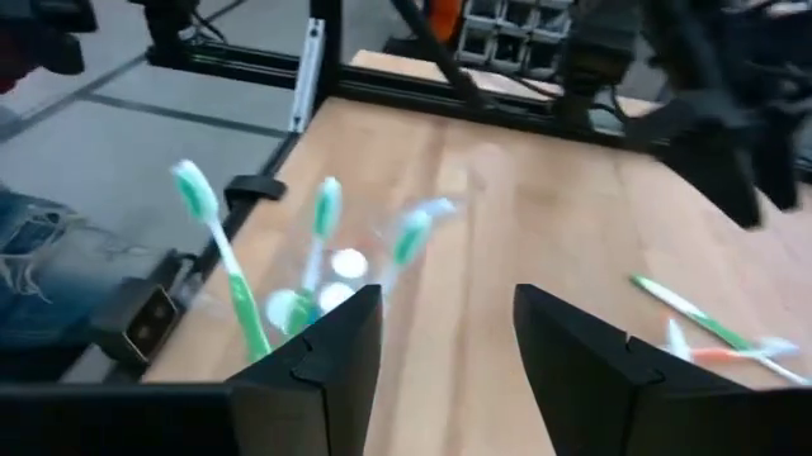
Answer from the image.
**fingertips to the toothbrush located at <190, 179>, forward component along the tool axis only?
A. 10.7 centimeters
B. 6.6 centimeters**
A

**lateral delta fingertips to the toothbrush located at <190, 179>
A. left by 12.1 centimeters
B. right by 12.1 centimeters**
A

